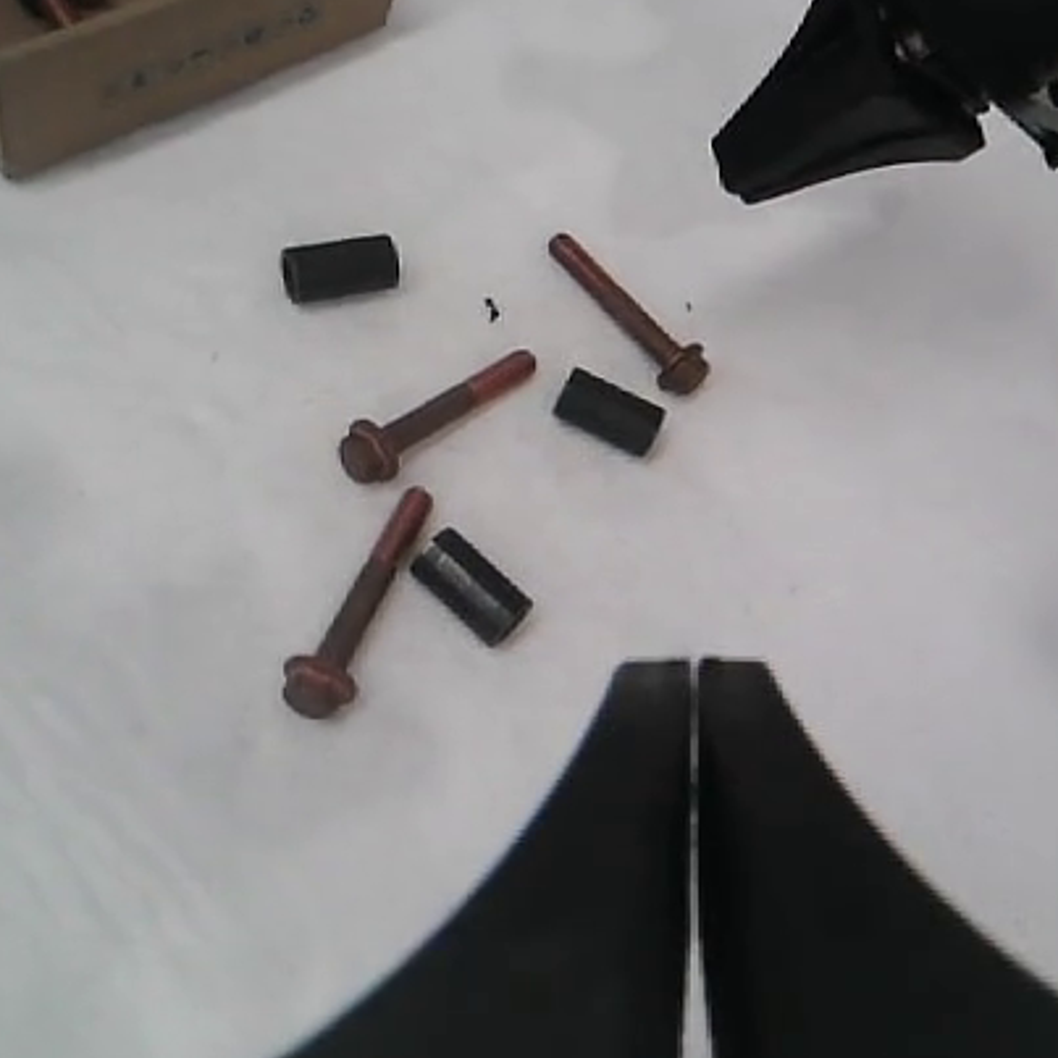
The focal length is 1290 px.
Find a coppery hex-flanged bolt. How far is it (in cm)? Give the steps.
Location: (686, 368)
Endpoints: (576, 240), (698, 388)
Size in pixels = sqrt((698 - 576)^2 + (388 - 240)^2) = 192 px
Actual size: about 6.9 cm
Distance from the camera = focal length * actual size / size in pixels = 1290 * 6.9 / 192 = 46.4 cm
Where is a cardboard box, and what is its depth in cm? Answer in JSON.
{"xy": [261, 6], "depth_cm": 41.8}
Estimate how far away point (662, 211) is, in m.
0.479
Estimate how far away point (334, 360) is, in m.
0.403
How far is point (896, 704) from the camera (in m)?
0.408
